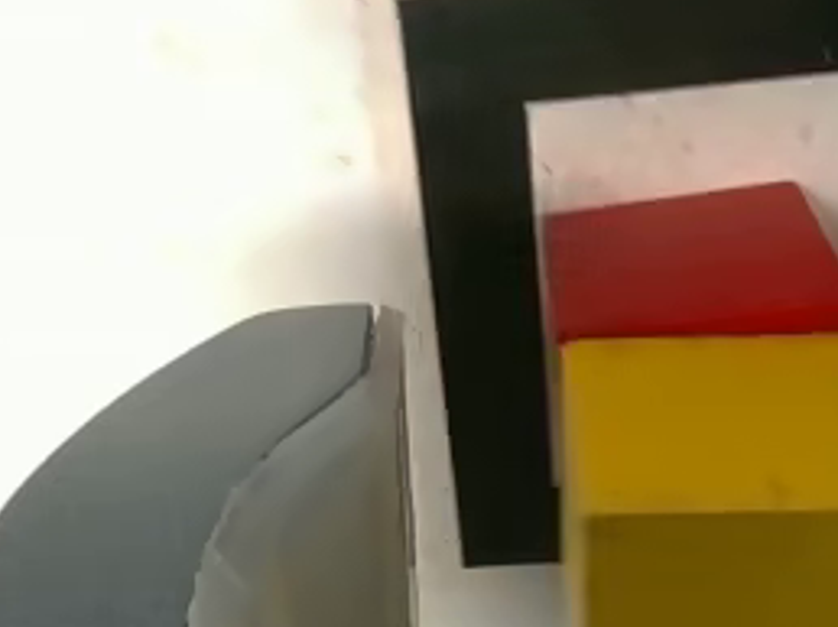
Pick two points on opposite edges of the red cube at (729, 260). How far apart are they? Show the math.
Real size ≈ 4.0 cm
Endpoints: (548, 270), (837, 255)
Apparent size = sqrt((837 - 548)^2 + (270 - 255)^2) = 289 px
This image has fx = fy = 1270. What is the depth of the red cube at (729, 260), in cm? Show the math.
Depth = focal length * real size / apparent size = 1270 * 4.0 / 289 = 17.6 cm
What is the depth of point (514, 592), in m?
0.245
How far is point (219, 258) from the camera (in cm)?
21.0
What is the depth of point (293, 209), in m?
0.205
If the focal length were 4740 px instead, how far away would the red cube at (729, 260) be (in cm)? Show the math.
Depth = focal length * real size / apparent size = 4740 * 4.0 / 289 = 65.6 cm
